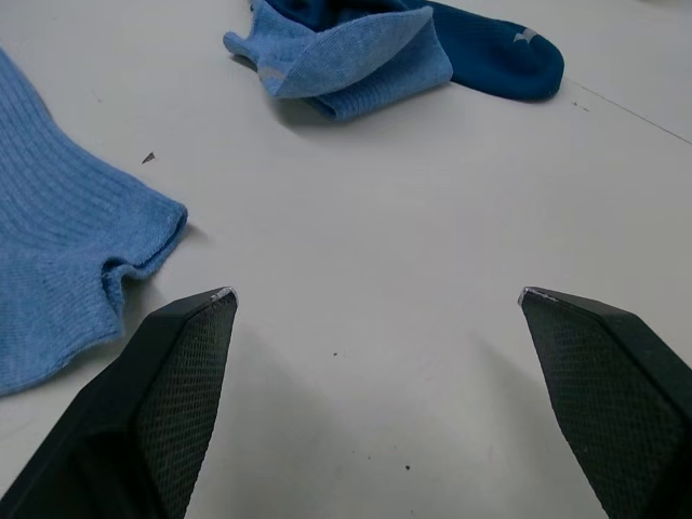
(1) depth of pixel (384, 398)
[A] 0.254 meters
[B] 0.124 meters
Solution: [B]
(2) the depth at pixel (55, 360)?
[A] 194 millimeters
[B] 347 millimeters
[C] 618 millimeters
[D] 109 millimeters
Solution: [D]
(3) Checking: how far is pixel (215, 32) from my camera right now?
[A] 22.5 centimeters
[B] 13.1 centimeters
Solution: [A]
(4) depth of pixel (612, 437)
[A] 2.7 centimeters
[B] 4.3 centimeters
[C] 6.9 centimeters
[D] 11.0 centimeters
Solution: [C]
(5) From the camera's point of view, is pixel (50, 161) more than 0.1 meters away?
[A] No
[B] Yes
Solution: [B]
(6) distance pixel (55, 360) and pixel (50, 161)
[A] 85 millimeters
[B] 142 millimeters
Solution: [A]
